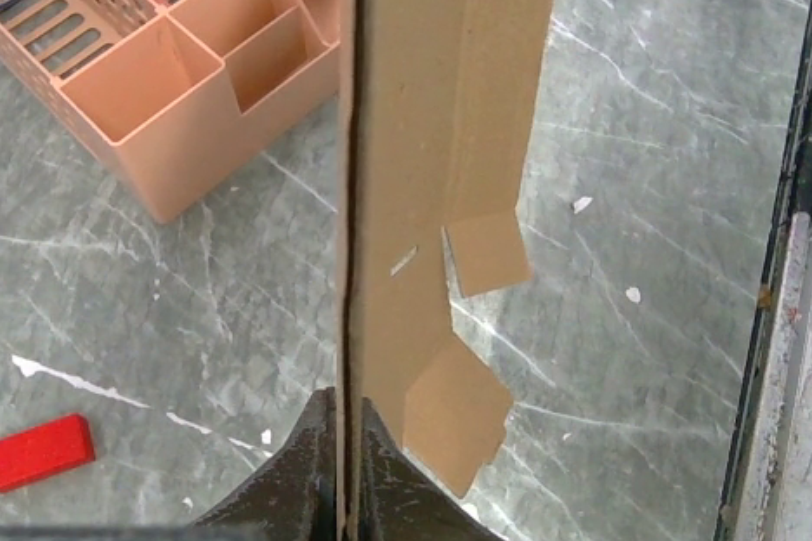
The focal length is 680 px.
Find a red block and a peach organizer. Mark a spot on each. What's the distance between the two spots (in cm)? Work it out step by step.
Red block: pixel (51, 448), depth ≈ 39.6 cm
Peach organizer: pixel (193, 63), depth ≈ 43.1 cm
Offset in the image plane ≈ 25.0 cm
Depth offset = 43.1 − 39.6 = 3.5 cm
Total distance = √(offset in the image plane² + depth offset²) = √(25.0² + 3.5²) = 25.2 cm
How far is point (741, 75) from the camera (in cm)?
48.5
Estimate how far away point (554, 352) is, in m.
0.414
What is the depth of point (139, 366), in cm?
42.6
